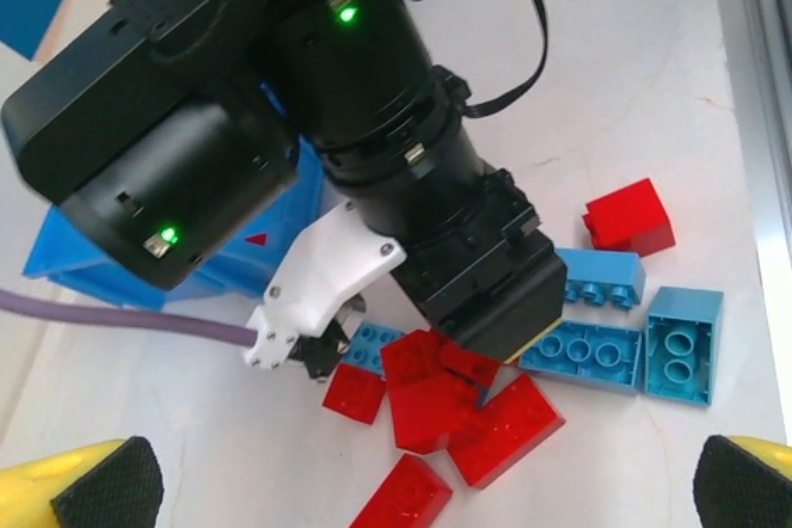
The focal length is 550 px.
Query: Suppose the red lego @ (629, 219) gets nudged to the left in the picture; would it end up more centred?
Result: yes
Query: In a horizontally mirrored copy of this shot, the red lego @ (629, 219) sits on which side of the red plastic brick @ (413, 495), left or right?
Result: left
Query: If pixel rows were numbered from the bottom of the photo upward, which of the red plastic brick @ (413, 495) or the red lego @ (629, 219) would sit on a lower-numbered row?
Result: the red plastic brick
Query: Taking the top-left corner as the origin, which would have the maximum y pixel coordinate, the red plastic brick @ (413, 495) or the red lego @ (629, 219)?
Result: the red plastic brick
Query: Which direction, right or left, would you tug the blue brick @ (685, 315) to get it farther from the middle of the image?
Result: right
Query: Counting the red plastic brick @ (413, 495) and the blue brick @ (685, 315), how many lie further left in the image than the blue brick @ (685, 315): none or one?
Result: one
